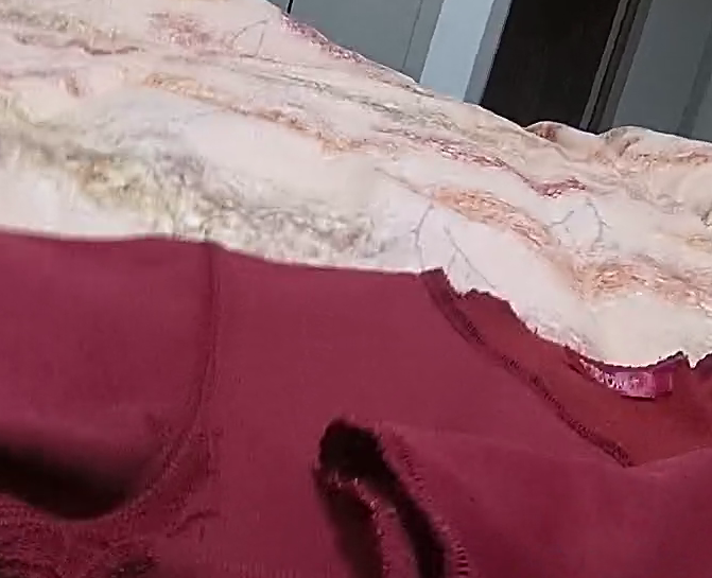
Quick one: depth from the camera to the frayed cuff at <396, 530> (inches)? The frayed cuff at <396, 530> appears at a camera distance of 6.7 inches.
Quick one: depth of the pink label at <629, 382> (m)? The z-distance from the camera to the pink label at <629, 382> is 0.331 metres.
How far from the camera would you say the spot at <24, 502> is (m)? From the viewpoint of this photo, the spot at <24, 502> is 0.143 metres away.
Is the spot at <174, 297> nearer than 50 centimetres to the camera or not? Yes
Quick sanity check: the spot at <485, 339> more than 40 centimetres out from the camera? No
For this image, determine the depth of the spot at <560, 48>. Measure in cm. From the lens, the spot at <560, 48> is about 422.2 centimetres away.
